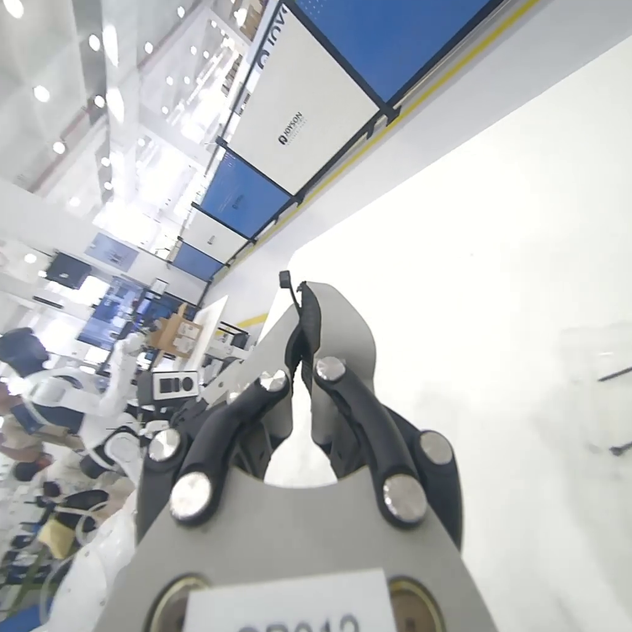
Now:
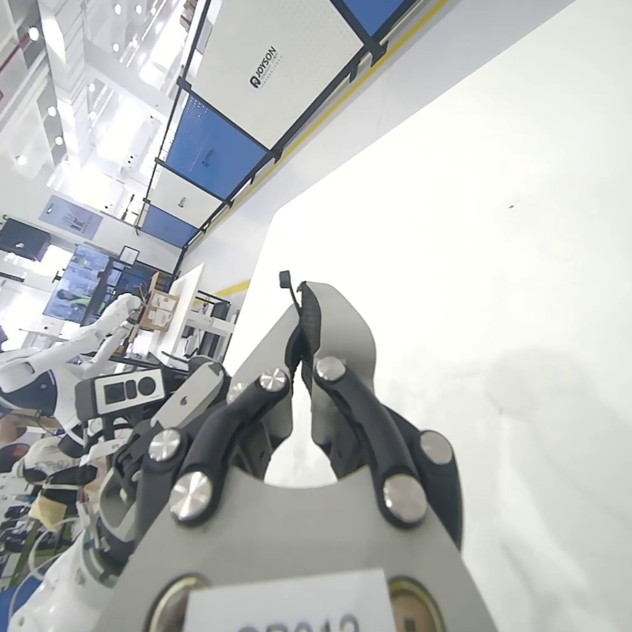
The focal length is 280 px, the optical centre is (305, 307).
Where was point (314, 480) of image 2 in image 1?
[314, 480]
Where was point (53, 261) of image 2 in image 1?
[89, 290]
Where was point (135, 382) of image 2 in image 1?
[180, 379]
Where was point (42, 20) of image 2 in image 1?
[107, 90]
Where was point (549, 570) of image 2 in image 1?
[488, 529]
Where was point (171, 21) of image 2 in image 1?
[213, 88]
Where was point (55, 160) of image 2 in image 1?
[103, 202]
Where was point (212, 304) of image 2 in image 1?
[232, 335]
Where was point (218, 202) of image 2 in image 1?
[243, 240]
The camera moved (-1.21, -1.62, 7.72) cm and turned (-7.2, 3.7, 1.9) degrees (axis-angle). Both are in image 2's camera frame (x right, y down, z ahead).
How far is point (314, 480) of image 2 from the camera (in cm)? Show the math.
Match in image 1: (314, 480)
Lens distortion: small
Without the rotation = (314, 480) rotated by (7.2, -3.7, -1.9) degrees = (301, 435)
Parallax in y = 435 - 480 = -45 px
Pixels from centre = 435 - 307 = 128 px
Depth = (focal length * move down - pixels from centre * move ahead) / parallax = (280 * (-1.62) - 128 * 7.72) / (-45) = (-453.6 - 988.16) / (-45) = -1441.76 / (-45) = 32.0 cm
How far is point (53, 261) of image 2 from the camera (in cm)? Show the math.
Match in image 1: (89, 290)
Lens distortion: too large to triangulate
Depth by eye ≈ 439.9 cm
